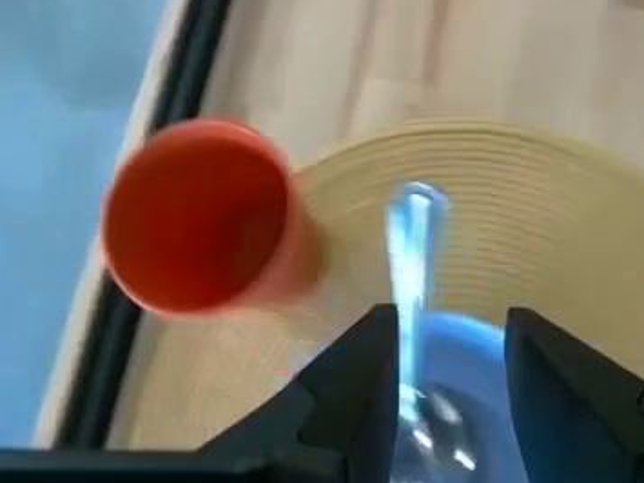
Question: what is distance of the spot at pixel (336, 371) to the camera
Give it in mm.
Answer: The camera is 77 millimeters from the spot at pixel (336, 371).

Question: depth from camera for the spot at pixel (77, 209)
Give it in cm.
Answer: About 150.5 centimeters from the camera.

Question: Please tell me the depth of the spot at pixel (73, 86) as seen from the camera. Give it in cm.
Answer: About 158.7 centimeters from the camera.

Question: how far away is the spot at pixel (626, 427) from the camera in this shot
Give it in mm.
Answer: The spot at pixel (626, 427) sits about 60 millimeters away.

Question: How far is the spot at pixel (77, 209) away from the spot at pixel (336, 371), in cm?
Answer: The distance is about 154.5 centimeters.

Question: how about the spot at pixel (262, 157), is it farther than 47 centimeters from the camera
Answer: No.

